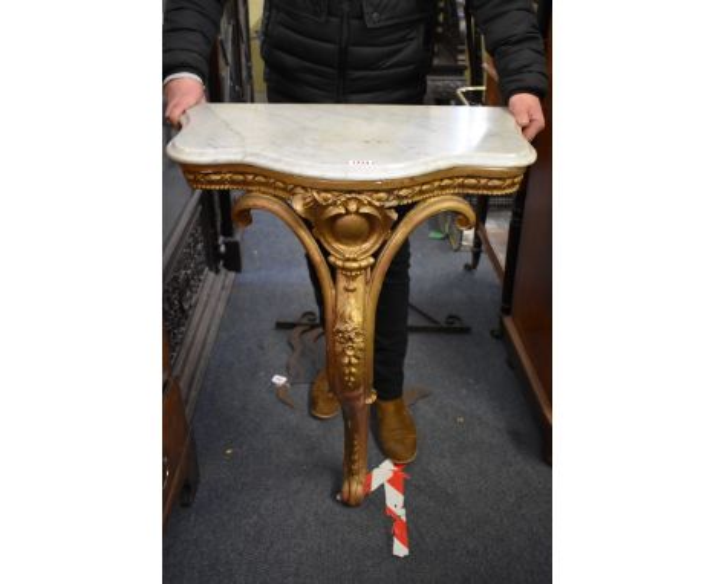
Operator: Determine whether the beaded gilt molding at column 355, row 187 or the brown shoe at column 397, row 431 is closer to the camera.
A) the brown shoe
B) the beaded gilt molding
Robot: B
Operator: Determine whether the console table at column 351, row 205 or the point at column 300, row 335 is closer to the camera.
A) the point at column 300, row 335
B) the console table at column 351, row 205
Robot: B
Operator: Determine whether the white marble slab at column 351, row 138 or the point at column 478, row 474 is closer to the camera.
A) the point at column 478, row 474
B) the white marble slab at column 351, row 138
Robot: B
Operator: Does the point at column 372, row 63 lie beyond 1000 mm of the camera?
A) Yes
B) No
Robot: A
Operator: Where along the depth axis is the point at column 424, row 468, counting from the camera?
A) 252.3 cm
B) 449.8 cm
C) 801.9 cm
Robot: A
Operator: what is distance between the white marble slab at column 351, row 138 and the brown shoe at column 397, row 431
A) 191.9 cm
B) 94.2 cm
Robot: B
